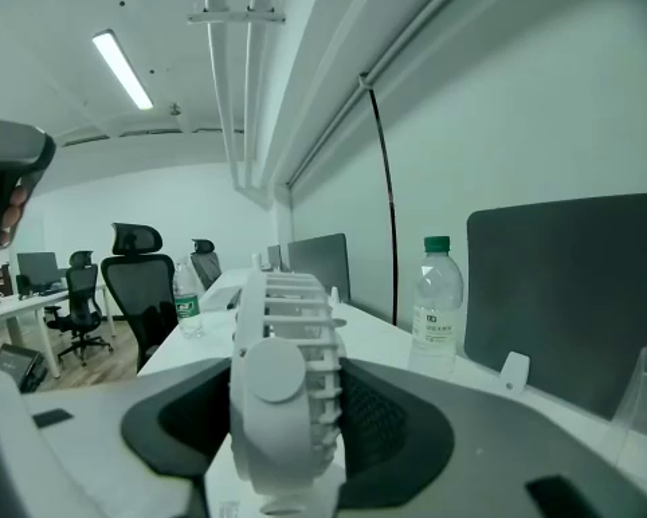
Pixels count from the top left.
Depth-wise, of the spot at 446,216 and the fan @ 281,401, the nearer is the fan @ 281,401.
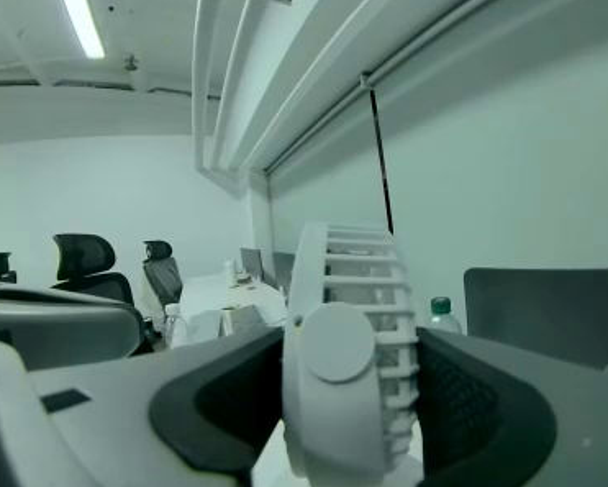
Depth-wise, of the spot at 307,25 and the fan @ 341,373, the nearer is the fan @ 341,373.
